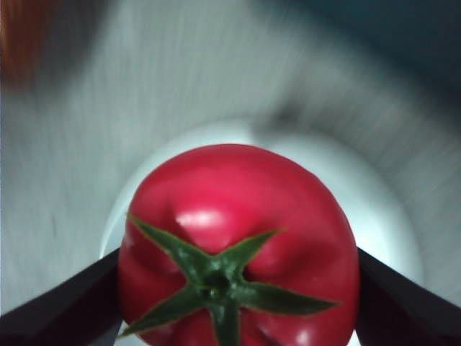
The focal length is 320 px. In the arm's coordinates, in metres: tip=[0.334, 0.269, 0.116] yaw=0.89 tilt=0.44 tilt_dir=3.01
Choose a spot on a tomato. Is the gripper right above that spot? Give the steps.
Tomato: at (238, 238)
Where the gripper would land: (238, 250)
Gap right in the picture ≈ 0.011 m
Gap up in the picture ≈ 0.015 m
Picture right, in the arm's axes = (cos(yaw), sin(yaw)) = (cos(0.89), sin(0.89)) = (0.629, 0.777)
Picture up, in the arm's axes = (-sin(yaw), cos(yaw)) = (-0.777, 0.629)
Move = gap right × picture right + gap up × picture up = 0.011 × (0.629, 0.777) + 0.015 × (-0.777, 0.629) = (-0.005, 0.018) m
New position = tip + move = (0.334, 0.269) + (-0.005, 0.018) = (0.329, 0.287) m
Length of the move = √((-0.005)² + 0.018²) = 0.019 m
Lined up (within 0.02 m)? 0.019 < 0.02, so yes
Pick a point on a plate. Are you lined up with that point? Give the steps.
Plate: at (390, 208)
Where the gripper would land: (238, 250)
Gap right in the picture ≈ 0.070 m
Gap up in the picture ≈ 0.010 m
Picture right, in the arm's axes = (cos(yaw), sin(yaw)) = (cos(0.89), sin(0.89)) = (0.629, 0.777)
Picture up, in the arm's axes = (-sin(yaw), cos(yaw)) = (-0.777, 0.629)
Move = gap right × picture right + gap up × picture up = 0.070 × (0.629, 0.777) + 0.010 × (-0.777, 0.629) = (0.036, 0.061) m
New position = tip + move = (0.334, 0.269) + (0.036, 0.061) = (0.370, 0.330) m
Length of the move = √(0.036² + 0.061²) = 0.071 m
Lined up (within 0.02 m)? 0.071 ≥ 0.02, so no
